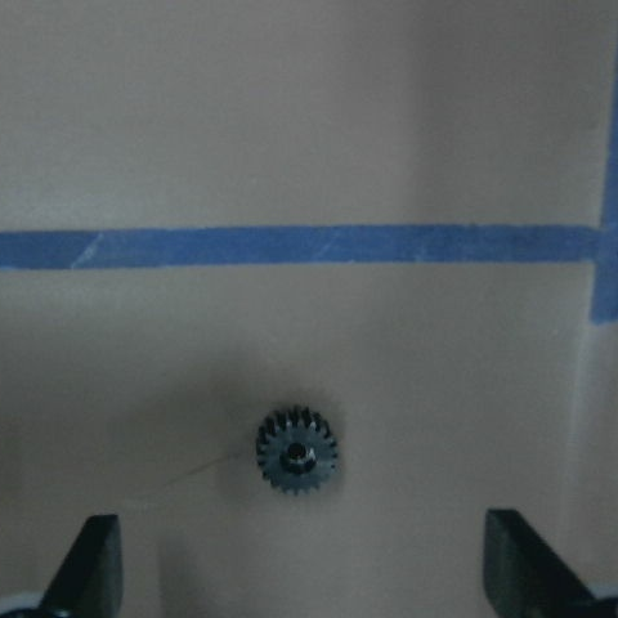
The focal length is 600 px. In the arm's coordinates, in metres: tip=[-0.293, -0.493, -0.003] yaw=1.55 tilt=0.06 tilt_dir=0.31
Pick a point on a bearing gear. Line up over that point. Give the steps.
Bearing gear: at (295, 440)
Going straight down, the gripper lands at: (294, 502)
Gap right in the image ≈ 0.000 m
Gap up in the image ≈ 0.021 m
Image right, in the arm's axes = (cos(yaw), sin(yaw)) = (cos(1.55), sin(1.55)) = (0.021, 1.000)
Image up, in the arm's axes = (-sin(yaw), cos(yaw)) = (-1.000, 0.021)
Move = gap right × image right + gap up × image up = 0.000 × (0.021, 1.000) + 0.021 × (-1.000, 0.021) = (-0.021, 0.000) m
New position = tip + move = (-0.293, -0.493) + (-0.021, 0.000) = (-0.314, -0.493) m
Distance to move = √((-0.021)² + 0.000²) = 0.021 m
Lined up before moving (within 0.02 m)? 0.021 ≥ 0.02, so no
